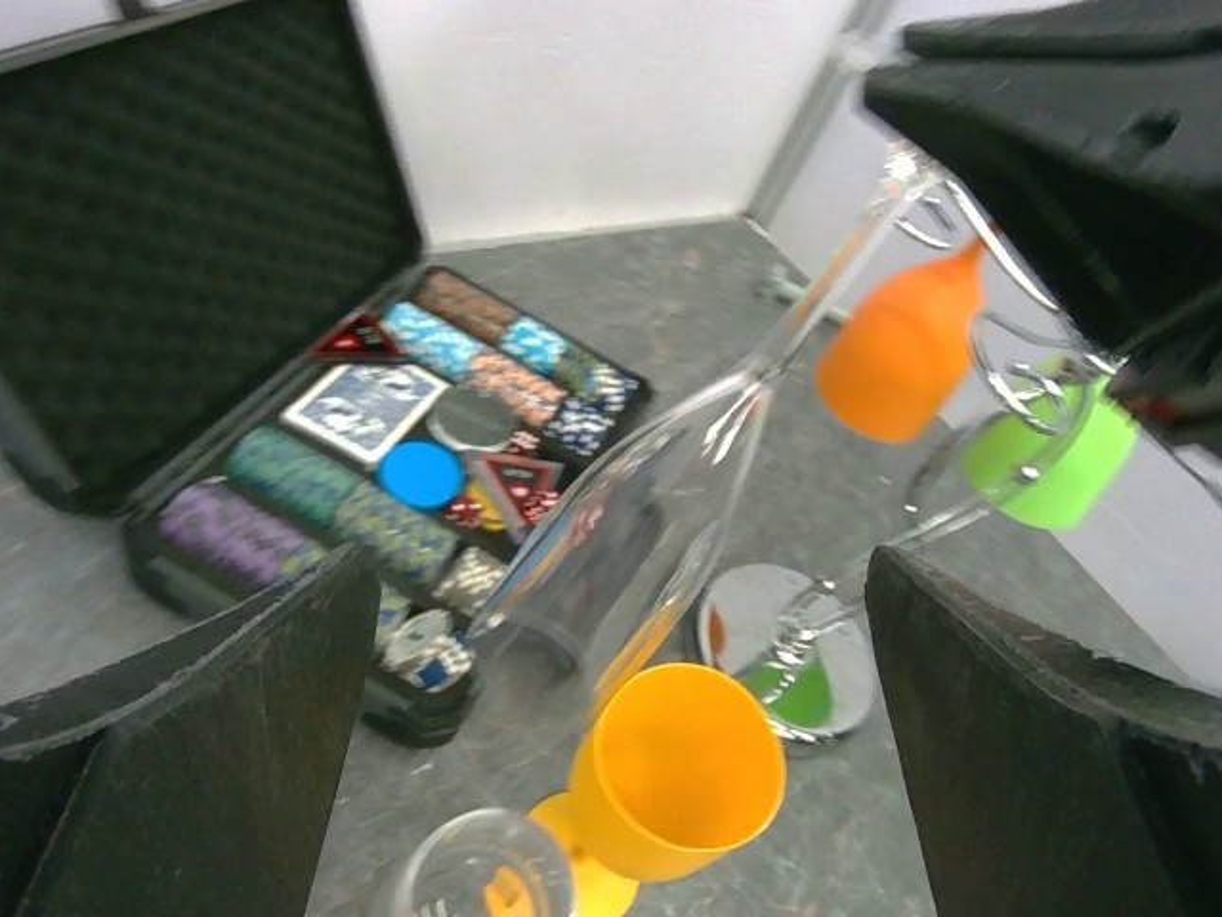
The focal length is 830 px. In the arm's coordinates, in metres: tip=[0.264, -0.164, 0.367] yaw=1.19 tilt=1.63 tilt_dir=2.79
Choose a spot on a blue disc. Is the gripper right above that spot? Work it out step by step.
Blue disc: at (419, 472)
Going straight down, the gripper lands at: (451, 876)
Gap right in the image ~ -0.042 m
Gap up in the image ~ 0.262 m
Image right, in the arm's axes = (cos(yaw), sin(yaw)) = (cos(1.19), sin(1.19)) = (0.372, 0.928)
Image up, in the arm's axes = (-sin(yaw), cos(yaw)) = (-0.928, 0.372)
Move = gap right * image right + gap up * image up = -0.042 * (0.372, 0.928) + 0.262 * (-0.928, 0.372) = (-0.259, 0.058) m
Goal = tip + move = (0.264, -0.164) + (-0.259, 0.058) = (0.005, -0.106) m
Distance to move = sqrt((-0.259)**2 + 0.058**2) = 0.265 m
Lined up (within 0.02 m)? 0.265 >= 0.02, so no
